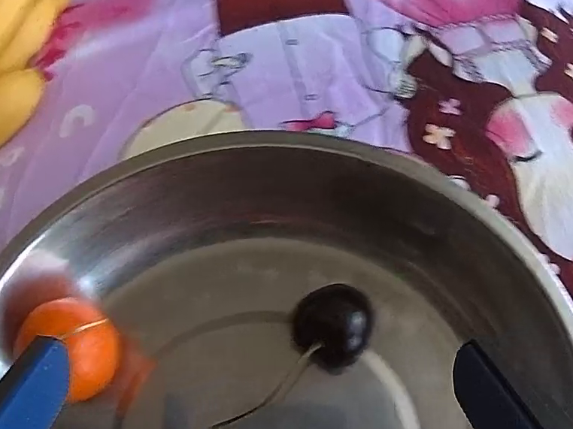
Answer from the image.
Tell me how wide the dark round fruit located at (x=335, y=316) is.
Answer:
2.8 cm
